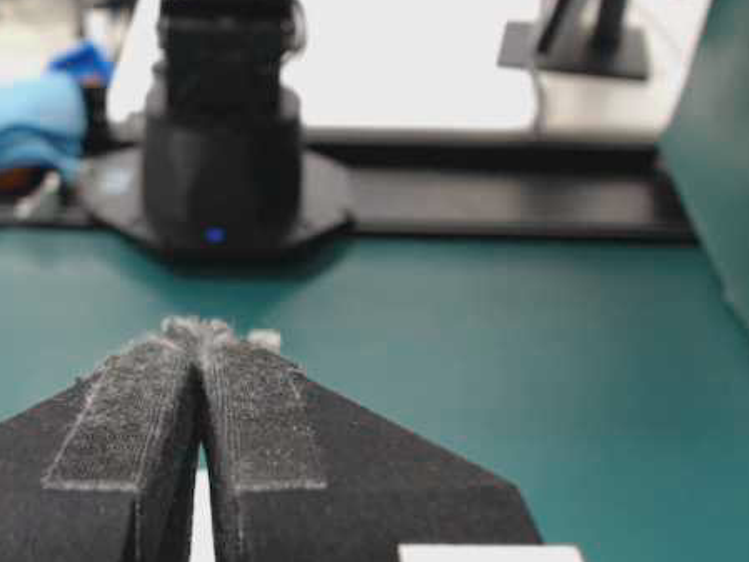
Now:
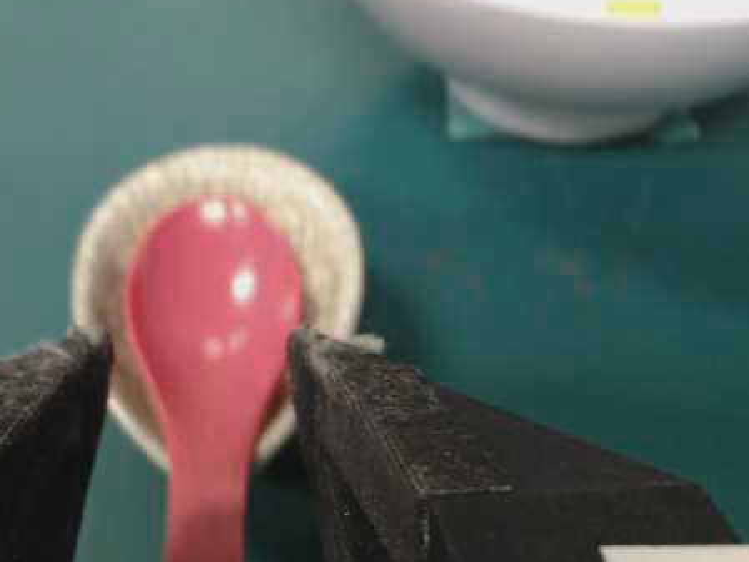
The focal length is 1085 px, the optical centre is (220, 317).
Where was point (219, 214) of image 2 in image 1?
out of view
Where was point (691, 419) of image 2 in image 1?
out of view
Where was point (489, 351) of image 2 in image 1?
out of view
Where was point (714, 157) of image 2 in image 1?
out of view
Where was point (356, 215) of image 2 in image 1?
out of view
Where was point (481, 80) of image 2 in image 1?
out of view
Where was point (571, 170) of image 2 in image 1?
out of view
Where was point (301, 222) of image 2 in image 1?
out of view
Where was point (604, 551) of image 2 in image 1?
on the gripper
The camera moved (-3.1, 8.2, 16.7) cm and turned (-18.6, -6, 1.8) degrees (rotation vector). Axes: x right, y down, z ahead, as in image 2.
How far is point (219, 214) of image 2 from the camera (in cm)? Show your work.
Match in image 1: out of view, so can't triangulate
Depth by eye ≈ 25.4 cm
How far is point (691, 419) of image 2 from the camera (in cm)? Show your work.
Match in image 1: out of view, so can't triangulate
Depth by eye ≈ 23.5 cm
